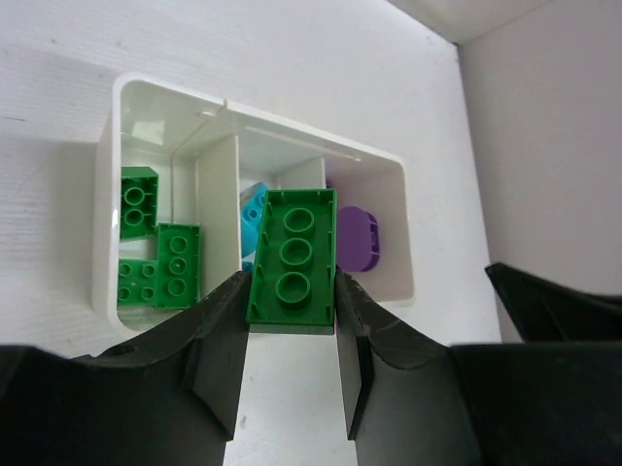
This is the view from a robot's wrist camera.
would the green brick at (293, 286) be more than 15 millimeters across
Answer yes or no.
Yes
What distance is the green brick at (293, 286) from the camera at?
5.5 inches
